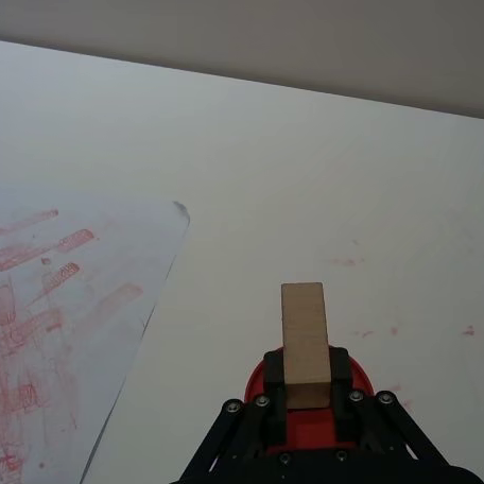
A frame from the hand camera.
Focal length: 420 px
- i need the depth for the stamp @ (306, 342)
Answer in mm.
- 162 mm
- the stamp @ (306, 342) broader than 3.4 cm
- No
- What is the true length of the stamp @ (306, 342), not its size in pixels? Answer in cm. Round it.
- 5 cm
